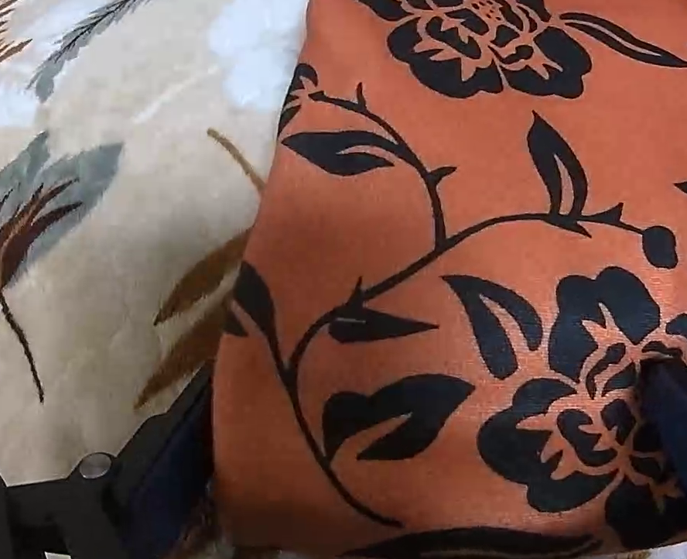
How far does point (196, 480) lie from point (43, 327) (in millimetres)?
83

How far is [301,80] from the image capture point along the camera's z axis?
0.118m

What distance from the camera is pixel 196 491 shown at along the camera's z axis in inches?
3.49

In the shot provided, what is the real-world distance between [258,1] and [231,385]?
16.9cm

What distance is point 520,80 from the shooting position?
0.117 meters

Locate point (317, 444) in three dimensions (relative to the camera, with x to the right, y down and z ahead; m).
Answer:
(-0.006, 0.031, 0.087)

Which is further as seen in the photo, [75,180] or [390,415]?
[75,180]

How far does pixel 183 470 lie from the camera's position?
8.5 centimetres

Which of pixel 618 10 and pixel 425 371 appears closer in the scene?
pixel 425 371

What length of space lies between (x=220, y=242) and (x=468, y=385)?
0.085 m

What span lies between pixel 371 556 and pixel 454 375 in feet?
0.135

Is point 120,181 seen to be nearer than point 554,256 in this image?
No

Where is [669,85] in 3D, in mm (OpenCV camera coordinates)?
(99, -59, 113)

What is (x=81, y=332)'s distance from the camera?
0.130 meters

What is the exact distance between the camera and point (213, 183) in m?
0.147

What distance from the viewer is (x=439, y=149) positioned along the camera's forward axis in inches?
4.19

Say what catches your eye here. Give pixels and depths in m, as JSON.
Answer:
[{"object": "orange garment", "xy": [597, 199], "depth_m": 0.100}]

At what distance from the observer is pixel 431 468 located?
3.27 inches
